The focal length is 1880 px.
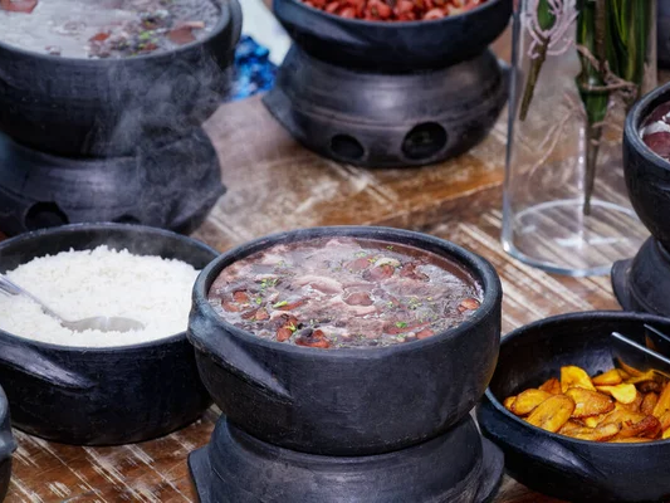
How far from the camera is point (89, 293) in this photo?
3.12 m

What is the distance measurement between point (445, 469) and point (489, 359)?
169 mm

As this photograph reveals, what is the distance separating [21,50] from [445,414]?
4.14 ft

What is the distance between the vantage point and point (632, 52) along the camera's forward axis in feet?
11.3

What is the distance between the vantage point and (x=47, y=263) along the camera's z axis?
3223 millimetres

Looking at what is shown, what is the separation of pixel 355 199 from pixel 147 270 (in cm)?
83

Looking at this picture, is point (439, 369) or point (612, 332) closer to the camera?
point (439, 369)

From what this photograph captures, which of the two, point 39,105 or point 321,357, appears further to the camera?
point 39,105

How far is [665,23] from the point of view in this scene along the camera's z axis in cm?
428

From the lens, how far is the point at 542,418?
2751 mm

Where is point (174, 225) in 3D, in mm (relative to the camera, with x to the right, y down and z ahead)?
(-312, -50, 3642)

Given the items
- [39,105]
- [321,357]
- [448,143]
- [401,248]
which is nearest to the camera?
[321,357]

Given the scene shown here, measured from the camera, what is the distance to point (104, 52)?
3.43 meters

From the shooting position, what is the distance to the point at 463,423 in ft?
8.44

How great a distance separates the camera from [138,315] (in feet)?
9.98

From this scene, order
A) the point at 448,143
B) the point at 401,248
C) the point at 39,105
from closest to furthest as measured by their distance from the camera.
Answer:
1. the point at 401,248
2. the point at 39,105
3. the point at 448,143

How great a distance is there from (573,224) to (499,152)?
0.48 m

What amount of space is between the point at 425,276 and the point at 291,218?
50.8 inches

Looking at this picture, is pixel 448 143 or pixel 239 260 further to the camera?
pixel 448 143

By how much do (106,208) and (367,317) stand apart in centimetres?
122

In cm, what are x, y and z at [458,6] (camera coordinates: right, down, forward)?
(26, -51, 389)

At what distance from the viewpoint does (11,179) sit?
11.8 ft

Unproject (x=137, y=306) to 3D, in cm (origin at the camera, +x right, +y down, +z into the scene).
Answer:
(-32, 9, 307)
